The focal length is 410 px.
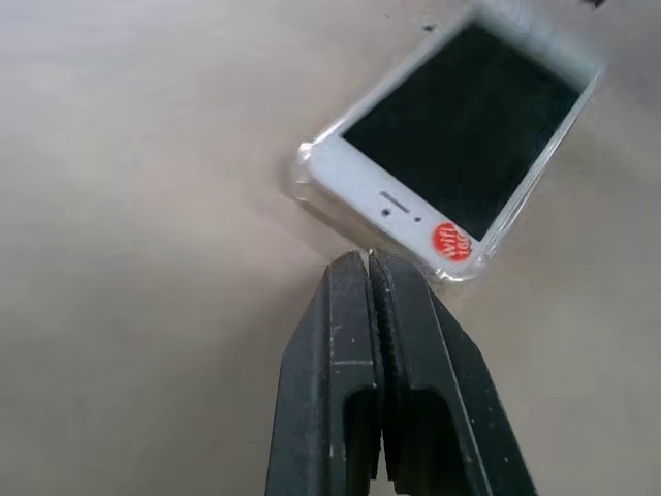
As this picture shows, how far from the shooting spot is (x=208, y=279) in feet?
0.330

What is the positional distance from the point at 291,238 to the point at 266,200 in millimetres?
14

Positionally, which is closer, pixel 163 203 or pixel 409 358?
pixel 409 358

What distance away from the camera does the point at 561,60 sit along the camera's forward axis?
16.7 centimetres

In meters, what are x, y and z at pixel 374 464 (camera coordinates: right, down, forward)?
(0.007, 0.033, 0.063)

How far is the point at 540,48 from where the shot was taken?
16.8 centimetres

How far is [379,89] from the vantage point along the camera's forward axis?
13.9cm

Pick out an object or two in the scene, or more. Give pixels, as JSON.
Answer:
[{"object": "clear phone case", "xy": [311, 183]}]

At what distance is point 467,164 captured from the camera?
131 mm

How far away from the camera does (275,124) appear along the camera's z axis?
0.130 m

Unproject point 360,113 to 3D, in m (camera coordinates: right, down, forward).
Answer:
(0.010, -0.044, 0.132)

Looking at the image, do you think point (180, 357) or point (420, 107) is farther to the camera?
point (420, 107)

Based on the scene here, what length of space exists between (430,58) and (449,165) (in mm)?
50

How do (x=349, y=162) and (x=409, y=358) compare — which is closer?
(x=409, y=358)

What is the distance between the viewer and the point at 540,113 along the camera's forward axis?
0.150 m

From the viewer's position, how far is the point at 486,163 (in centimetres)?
13.2

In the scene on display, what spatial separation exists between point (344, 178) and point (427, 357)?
0.227 feet

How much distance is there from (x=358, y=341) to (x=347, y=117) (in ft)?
0.287
